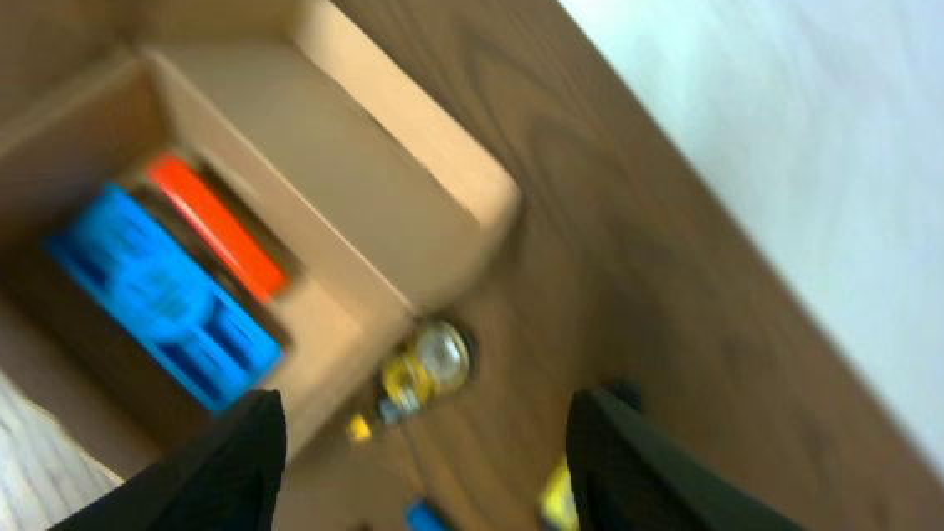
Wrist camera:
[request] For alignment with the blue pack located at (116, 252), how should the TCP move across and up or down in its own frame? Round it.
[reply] Move the gripper 18cm left and 7cm down.
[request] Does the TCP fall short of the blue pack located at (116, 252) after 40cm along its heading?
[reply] Nope
